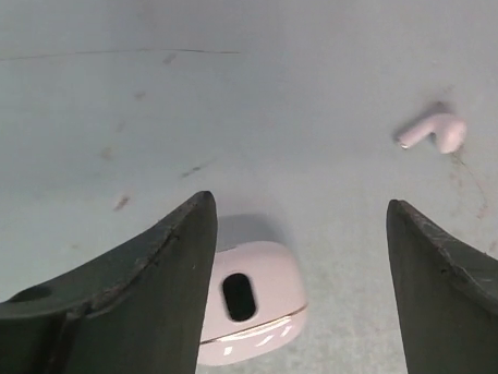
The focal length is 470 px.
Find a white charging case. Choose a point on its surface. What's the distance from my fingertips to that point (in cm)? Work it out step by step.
Where the fingertips would meet: pixel (297, 210), depth ≈ 14.9 cm
White charging case: pixel (258, 303), depth ≈ 19.1 cm
Forward = object depth - fingertip depth = 19.1 - 14.9 = 4.2 cm
Right of the fingertips ≈ -1.6 cm
Down from the fingertips ≈ 4.3 cm
Straight-line distance = √(forward² + right² + down²) = √(4.2² + (-1.6)² + 4.3²) = 6.2 cm
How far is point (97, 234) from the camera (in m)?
0.190
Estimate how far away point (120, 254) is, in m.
0.100
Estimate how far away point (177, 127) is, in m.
0.196
